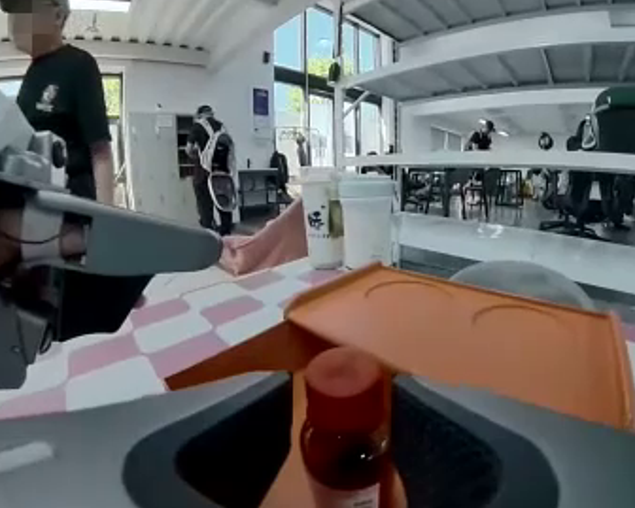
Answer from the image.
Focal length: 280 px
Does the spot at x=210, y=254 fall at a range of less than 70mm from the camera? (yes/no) no
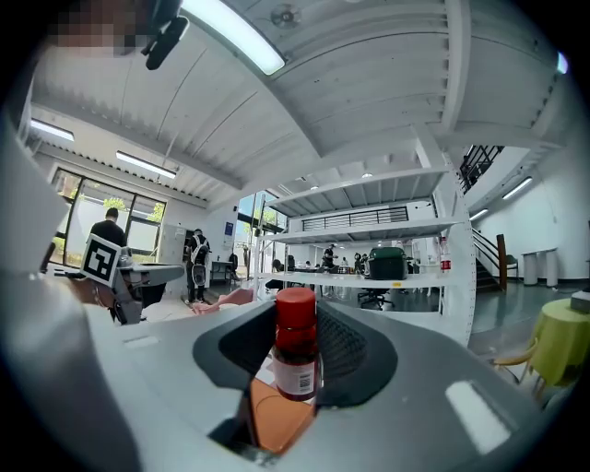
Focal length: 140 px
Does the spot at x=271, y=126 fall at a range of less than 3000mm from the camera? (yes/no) yes
